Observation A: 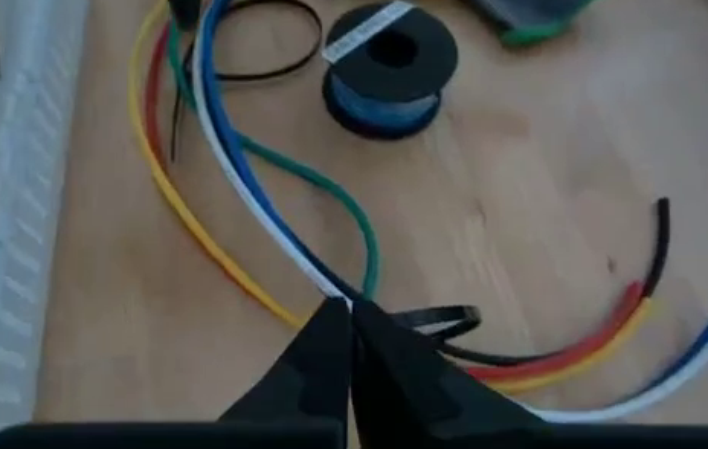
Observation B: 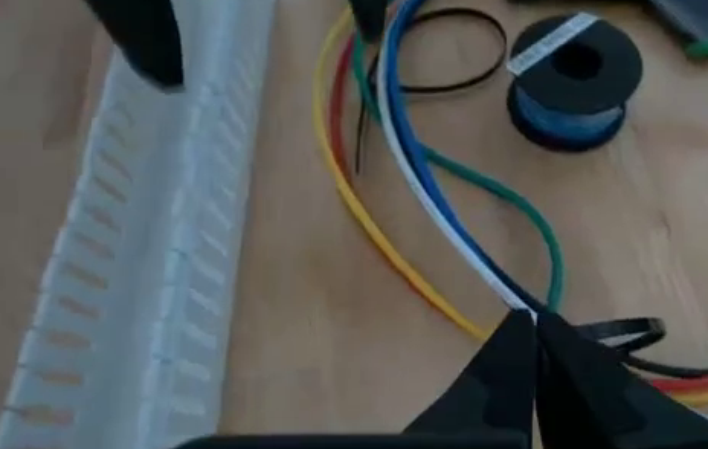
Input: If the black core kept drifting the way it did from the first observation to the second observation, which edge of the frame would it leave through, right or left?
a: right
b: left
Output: a: right
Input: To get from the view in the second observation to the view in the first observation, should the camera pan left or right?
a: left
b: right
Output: b: right
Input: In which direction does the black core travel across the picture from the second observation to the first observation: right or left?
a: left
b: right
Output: a: left
